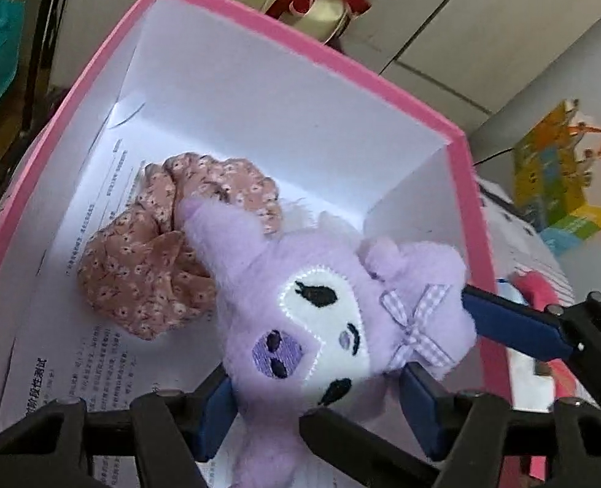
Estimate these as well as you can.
In camera coordinates, the surface at (218, 423) has a depth of 12 cm.
The distance between the lens and the surface at (213, 426) is 11 cm.
Relative to the camera, the surface at (362, 334) sits at a depth of 14 cm.
In the depth comparison of the surface at (146, 322) and the surface at (103, 23), the closer one is the surface at (146, 322).
The depth of the surface at (319, 47) is 24 cm.
The depth of the surface at (387, 95) is 26 cm.
